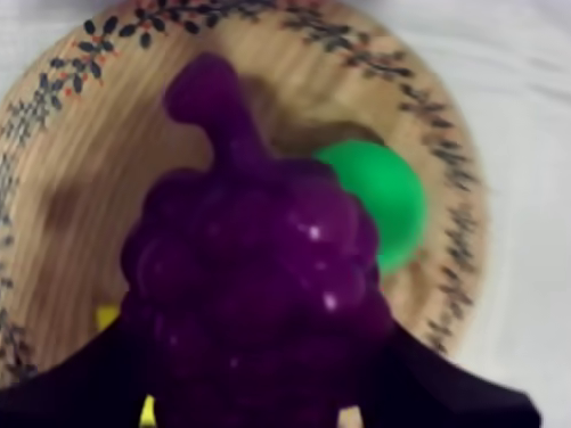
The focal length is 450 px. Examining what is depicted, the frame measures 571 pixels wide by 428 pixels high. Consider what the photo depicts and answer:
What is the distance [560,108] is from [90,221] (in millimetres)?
314

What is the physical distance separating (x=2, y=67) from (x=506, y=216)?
0.317 meters

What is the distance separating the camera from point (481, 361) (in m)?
0.297

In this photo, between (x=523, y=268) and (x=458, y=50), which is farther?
(x=523, y=268)

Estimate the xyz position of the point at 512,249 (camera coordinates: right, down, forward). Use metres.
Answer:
(0.160, 0.025, 0.283)

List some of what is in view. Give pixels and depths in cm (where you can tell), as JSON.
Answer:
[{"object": "round wooden board", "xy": [46, 171], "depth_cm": 19.0}, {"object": "green pear", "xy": [380, 205]}]

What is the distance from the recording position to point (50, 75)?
0.180 metres

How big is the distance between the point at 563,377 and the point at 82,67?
0.444 m

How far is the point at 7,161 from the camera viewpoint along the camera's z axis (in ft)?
0.596

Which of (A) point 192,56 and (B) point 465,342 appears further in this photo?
(B) point 465,342

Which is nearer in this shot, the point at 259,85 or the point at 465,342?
the point at 259,85

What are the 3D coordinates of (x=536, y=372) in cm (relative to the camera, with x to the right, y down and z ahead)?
(21.6, 13.6, 31.9)

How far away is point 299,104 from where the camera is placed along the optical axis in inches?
8.73

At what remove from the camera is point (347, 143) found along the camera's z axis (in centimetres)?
20.0

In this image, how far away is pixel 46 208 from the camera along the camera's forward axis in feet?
0.636

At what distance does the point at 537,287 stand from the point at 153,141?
0.287 m

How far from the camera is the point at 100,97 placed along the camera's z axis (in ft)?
0.628

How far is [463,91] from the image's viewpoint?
251mm
